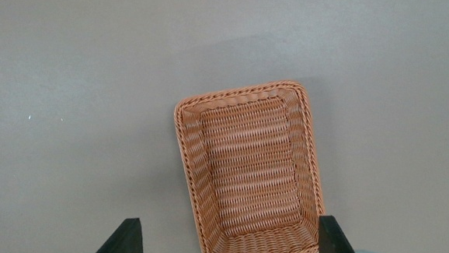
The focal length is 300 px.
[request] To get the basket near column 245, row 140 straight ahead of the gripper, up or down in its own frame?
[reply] down
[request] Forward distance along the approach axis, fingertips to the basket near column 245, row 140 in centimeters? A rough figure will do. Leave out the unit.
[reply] 44
